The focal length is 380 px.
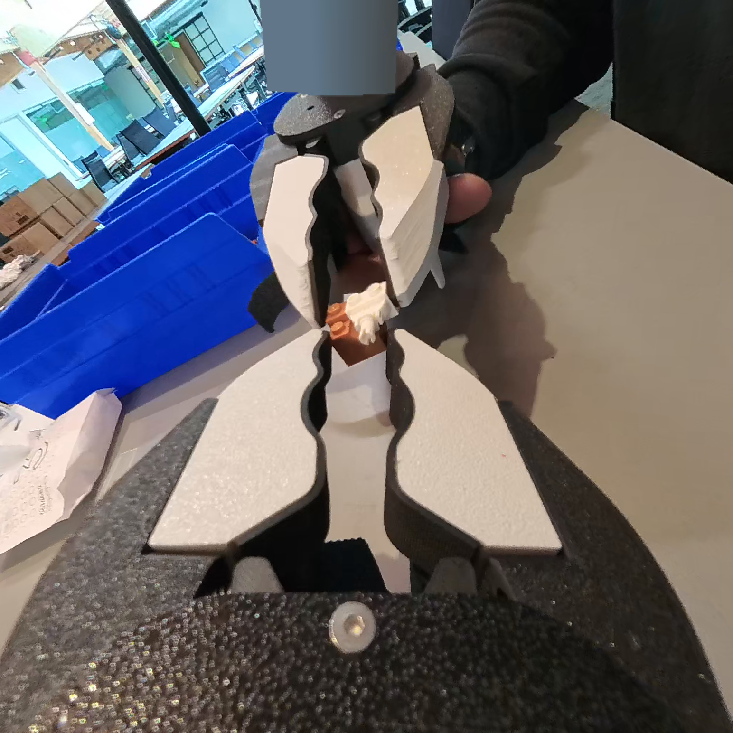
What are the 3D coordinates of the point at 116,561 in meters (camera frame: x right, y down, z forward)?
(-0.039, 0.030, 0.059)

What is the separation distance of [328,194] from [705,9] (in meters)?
0.228

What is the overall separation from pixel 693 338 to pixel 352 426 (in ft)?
0.548

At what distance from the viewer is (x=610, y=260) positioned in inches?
8.63

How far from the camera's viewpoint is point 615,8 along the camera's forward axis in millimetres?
260

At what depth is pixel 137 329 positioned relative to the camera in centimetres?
32.4

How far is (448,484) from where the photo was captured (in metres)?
0.073

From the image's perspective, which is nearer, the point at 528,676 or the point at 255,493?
the point at 528,676

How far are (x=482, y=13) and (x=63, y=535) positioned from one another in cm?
51.2

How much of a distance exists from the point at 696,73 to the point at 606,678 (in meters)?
0.312

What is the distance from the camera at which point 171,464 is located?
2.98 inches

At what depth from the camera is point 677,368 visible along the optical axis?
0.165 metres

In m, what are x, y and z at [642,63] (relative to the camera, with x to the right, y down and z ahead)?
(0.181, -0.201, 0.257)

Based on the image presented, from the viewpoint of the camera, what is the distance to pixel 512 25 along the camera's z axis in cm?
29.6

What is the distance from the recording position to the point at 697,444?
0.476ft

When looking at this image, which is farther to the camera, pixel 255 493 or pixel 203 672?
pixel 255 493

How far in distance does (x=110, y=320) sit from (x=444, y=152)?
0.297m

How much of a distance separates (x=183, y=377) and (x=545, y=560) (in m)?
0.349

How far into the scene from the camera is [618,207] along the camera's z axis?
243mm

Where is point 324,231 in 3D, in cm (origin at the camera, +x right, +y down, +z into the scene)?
(-1.8, -5.6, 15.7)
